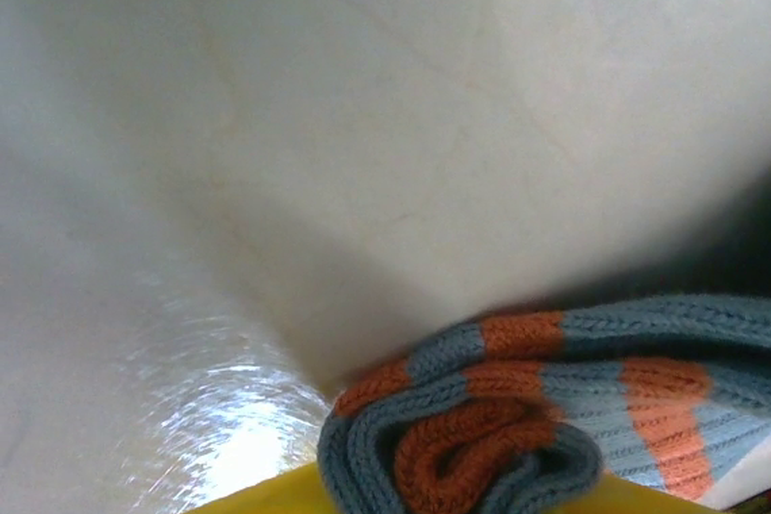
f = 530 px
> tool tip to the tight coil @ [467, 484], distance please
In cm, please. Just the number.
2.6
